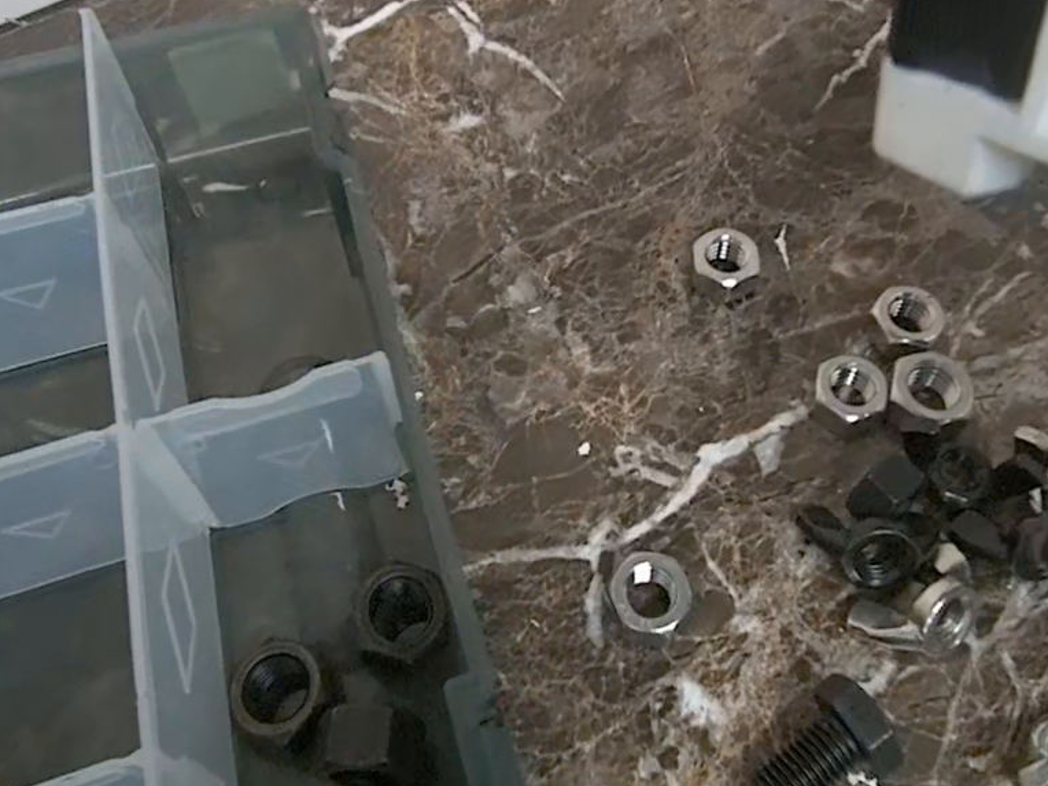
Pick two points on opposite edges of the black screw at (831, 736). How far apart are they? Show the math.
Real size ≈ 3.3 cm
Endpoints: (754, 773), (882, 713)
Size in pixels = √((882 − 754)² + (773 − 713)²) = 141 px
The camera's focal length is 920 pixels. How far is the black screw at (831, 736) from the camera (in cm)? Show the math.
Distance from the camera = focal length × real size / size in pixels = 920 × 3.3 / 141 = 21.5 cm
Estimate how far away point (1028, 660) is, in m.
0.246
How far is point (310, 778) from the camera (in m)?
0.227
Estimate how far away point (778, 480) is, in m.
0.273
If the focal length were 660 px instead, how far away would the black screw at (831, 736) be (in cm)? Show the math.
Distance from the camera = focal length × real size / size in pixels = 660 × 3.3 / 141 = 15.4 cm
